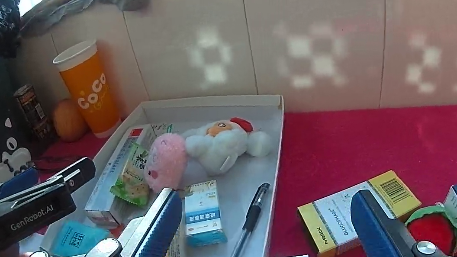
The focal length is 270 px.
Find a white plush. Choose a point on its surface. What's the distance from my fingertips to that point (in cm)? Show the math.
Where the fingertips would meet: pixel (267, 201), depth ≈ 12.9 cm
White plush: pixel (217, 144), depth ≈ 29.2 cm
Forward = object depth - fingertip depth = 29.2 - 12.9 = 16.3 cm
Right of the fingertips ≈ -5.5 cm
Down from the fingertips ≈ -1.8 cm
Total distance = sqrt(forward^2 + right^2 + down^2) = sqrt(16.3^2 + (-5.5)^2 + (-1.8)^2) = 17.3 cm
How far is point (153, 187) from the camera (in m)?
0.282
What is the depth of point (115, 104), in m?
0.448
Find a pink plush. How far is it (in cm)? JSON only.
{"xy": [166, 162], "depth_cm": 28.0}
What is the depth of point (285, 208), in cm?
28.0
